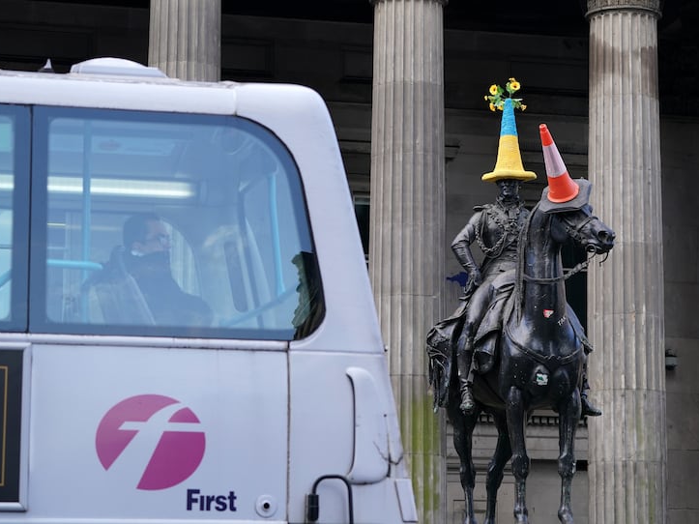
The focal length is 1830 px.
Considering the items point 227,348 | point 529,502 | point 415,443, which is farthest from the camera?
point 529,502

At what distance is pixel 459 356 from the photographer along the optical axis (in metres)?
20.9

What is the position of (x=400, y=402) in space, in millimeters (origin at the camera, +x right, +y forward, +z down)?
(813, 29013, 2231)

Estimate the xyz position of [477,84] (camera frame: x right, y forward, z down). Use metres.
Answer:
(2.81, 40.30, -3.91)

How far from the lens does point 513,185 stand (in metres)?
21.8

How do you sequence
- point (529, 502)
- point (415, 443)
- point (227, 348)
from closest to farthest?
1. point (227, 348)
2. point (415, 443)
3. point (529, 502)

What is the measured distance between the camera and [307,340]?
9.79m

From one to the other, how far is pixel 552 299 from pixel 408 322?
9.97 metres

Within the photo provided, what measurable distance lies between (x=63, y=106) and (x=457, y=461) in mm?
27976

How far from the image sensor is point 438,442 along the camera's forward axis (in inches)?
1150

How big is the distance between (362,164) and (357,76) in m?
1.96

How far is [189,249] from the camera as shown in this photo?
9988mm

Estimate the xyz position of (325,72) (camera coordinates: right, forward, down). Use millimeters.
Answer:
(-521, 39471, -4078)

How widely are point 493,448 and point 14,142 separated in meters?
28.3

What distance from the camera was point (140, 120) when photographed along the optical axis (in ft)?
33.0

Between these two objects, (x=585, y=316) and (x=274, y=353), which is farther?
(x=585, y=316)

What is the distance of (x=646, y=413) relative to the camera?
29.5 m

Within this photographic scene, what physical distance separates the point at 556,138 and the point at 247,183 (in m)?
30.7

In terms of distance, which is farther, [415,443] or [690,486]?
[690,486]

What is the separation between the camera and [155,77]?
10372mm

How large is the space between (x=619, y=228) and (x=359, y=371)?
20.9 m

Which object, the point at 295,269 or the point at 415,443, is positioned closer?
the point at 295,269

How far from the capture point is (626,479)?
2923 centimetres
